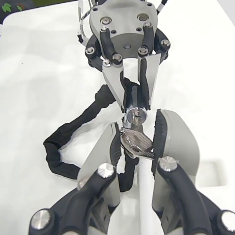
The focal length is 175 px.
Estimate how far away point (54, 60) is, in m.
0.39
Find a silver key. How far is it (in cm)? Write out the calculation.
Pixel: (136, 145)
Endpoints: (133, 156), (140, 132)
Apparent span = √((140 − 133)² + (156 − 132)²) = 25 px
Real span ≈ 2.0 cm
Distance from the camera = focal length × real span ÷ apparent span = 175 × 2.0 ÷ 25 = 14.0 cm
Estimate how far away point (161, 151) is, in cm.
9.6
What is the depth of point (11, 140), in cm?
31.7
